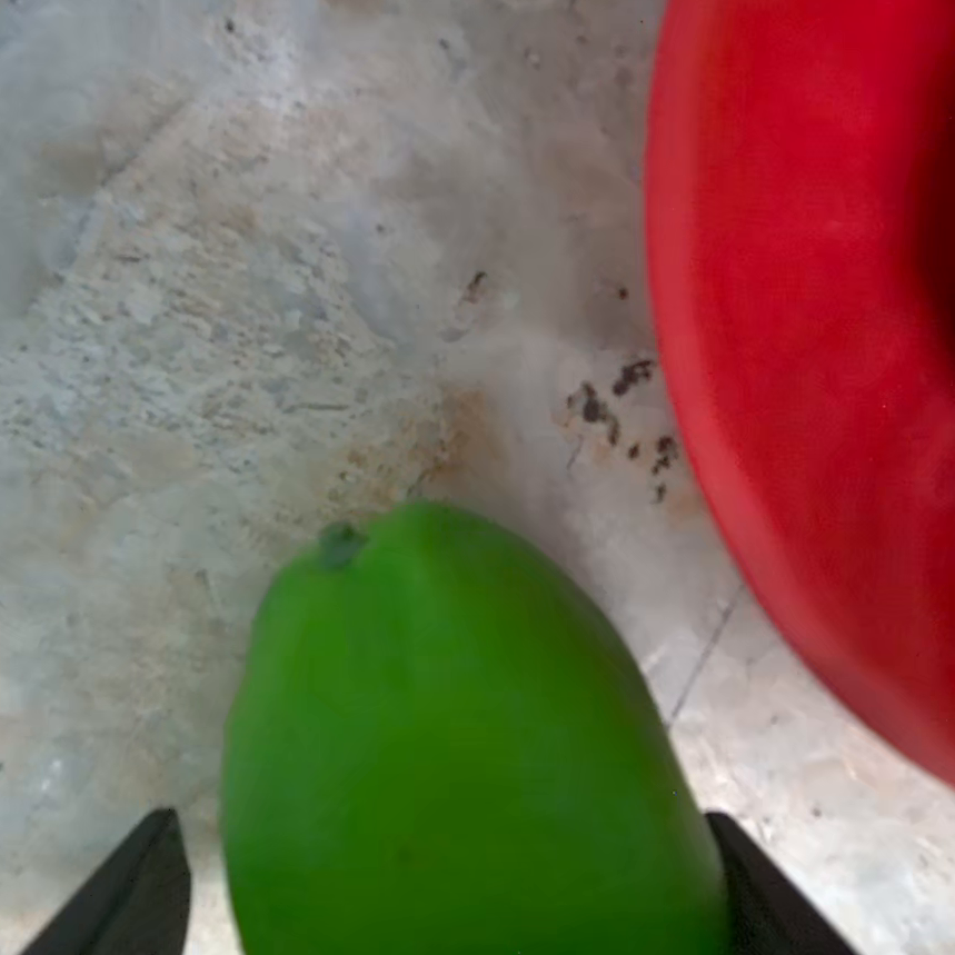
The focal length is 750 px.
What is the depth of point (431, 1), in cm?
10.1
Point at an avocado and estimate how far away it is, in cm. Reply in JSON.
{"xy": [476, 877], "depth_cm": 6.9}
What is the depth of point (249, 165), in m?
0.101
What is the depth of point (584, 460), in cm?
10.7
